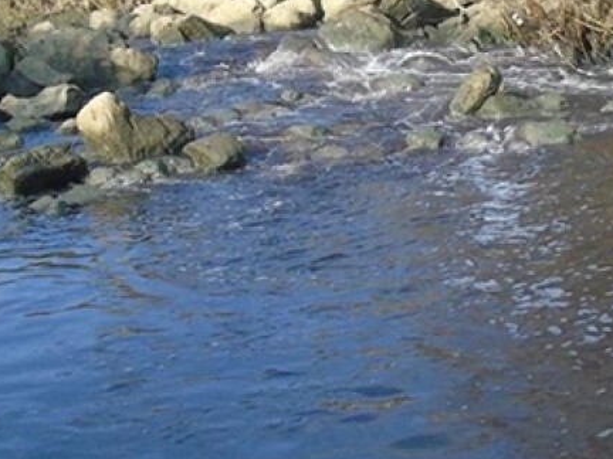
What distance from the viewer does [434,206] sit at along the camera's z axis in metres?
10.1

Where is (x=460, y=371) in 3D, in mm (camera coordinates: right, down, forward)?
(754, 697, 6869)

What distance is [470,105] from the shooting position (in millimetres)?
12650

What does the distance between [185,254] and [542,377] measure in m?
3.48

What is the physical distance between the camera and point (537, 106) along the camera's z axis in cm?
1270

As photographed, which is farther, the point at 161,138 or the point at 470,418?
the point at 161,138

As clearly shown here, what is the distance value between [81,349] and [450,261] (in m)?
2.33

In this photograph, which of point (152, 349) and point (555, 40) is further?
point (555, 40)

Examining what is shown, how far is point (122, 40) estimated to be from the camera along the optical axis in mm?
19104

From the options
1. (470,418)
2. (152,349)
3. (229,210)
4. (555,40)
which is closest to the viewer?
(470,418)

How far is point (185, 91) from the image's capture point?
612 inches

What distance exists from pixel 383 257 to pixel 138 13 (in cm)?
1199

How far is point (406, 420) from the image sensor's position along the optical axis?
635cm

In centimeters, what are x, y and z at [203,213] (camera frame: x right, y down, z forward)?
(-76, -12, 1059)

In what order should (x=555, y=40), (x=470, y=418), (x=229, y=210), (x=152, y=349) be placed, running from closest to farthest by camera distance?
(x=470, y=418) < (x=152, y=349) < (x=229, y=210) < (x=555, y=40)

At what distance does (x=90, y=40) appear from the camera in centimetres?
1682

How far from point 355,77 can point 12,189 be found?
15.2ft

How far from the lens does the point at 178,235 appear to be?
32.9ft

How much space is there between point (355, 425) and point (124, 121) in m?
6.52

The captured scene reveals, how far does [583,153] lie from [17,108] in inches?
249

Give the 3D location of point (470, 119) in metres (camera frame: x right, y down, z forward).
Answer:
(1.48, -0.99, 12.60)

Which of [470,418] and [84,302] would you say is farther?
[84,302]

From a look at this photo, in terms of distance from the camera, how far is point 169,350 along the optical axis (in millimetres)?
7659
